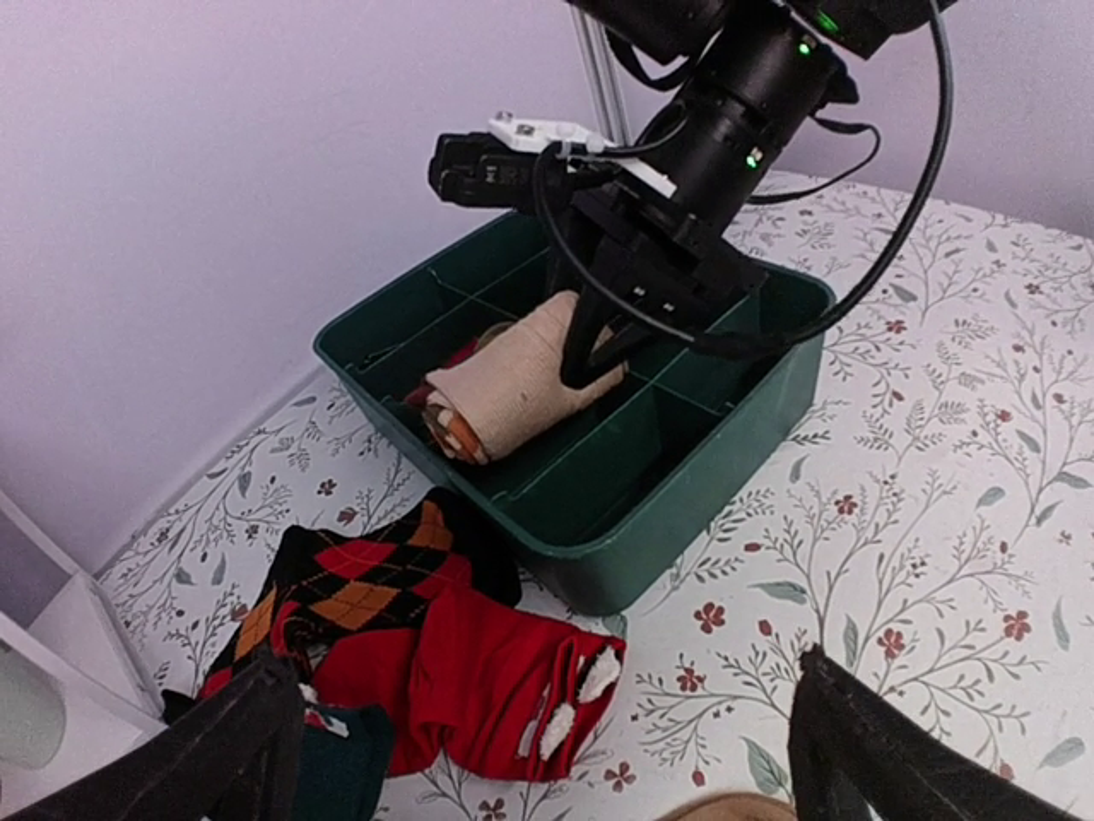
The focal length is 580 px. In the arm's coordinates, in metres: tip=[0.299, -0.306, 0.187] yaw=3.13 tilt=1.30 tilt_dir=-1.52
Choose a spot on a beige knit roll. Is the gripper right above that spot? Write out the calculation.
Beige knit roll: at (506, 392)
Where the gripper would land: (636, 820)
Error right in the image ≈ -0.033 m
Error up in the image ≈ 0.168 m
Image right, in the arm's axes = (cos(yaw), sin(yaw)) = (cos(3.13), sin(3.13)) = (-1.000, 0.012)
Image up, in the arm's axes = (-sin(yaw), cos(yaw)) = (-0.012, -1.000)
Move = error right × image right + error up × image up = -0.033 × (-1.000, 0.012) + 0.168 × (-0.012, -1.000) = (0.031, -0.168) m
New position = tip + move = (0.299, -0.306) + (0.031, -0.168) = (0.330, -0.474) m
Length of the move = √(0.031² + (-0.168)²) = 0.171 m
Lined up (within 0.02 m)? 0.171 ≥ 0.02, so no
